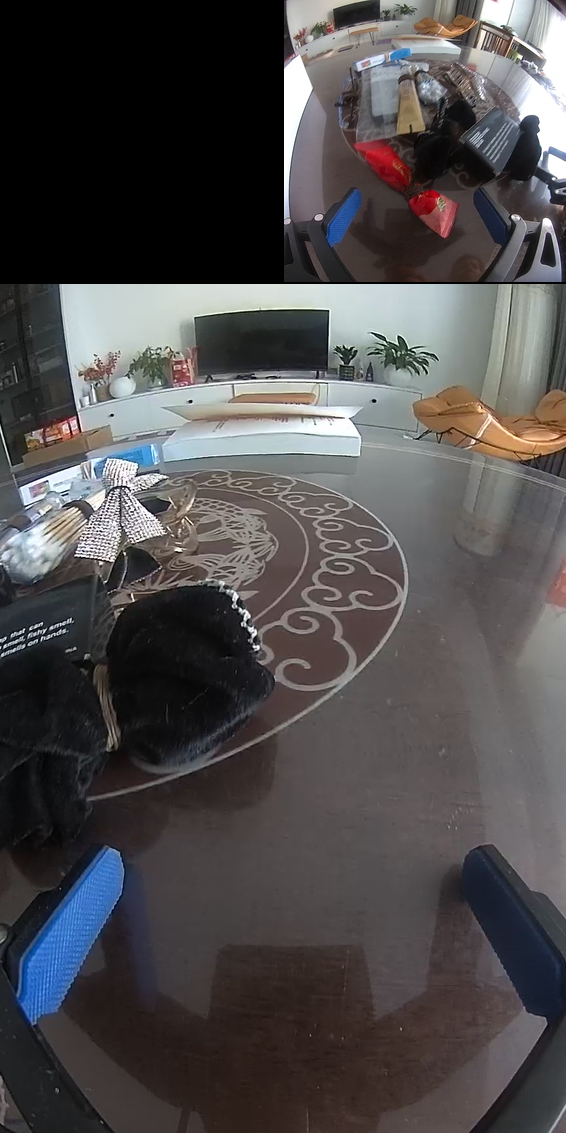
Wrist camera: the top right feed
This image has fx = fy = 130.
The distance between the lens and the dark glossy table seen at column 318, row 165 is 5.3in.
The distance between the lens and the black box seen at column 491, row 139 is 6.0in.
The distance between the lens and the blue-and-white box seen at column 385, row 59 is 10.6in.
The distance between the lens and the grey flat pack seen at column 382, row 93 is 8.0in.
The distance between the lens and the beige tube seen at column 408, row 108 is 6.9in.
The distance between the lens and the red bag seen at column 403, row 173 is 5.1in.
